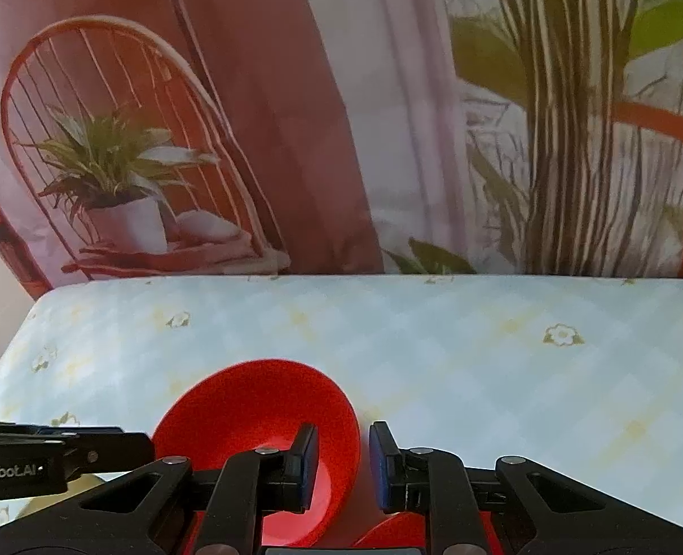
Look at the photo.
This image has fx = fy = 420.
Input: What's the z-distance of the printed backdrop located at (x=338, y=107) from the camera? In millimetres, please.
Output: 334 millimetres.
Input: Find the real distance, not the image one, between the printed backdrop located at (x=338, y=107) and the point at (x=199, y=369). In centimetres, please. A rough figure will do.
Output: My estimate is 24 centimetres.
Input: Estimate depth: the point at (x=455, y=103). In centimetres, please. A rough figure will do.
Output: Maybe 30 centimetres.
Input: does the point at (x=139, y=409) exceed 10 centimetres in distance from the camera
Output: Yes.
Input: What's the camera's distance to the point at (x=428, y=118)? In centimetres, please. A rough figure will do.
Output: Roughly 31 centimetres.
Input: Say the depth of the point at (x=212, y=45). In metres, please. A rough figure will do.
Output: 0.32 metres.
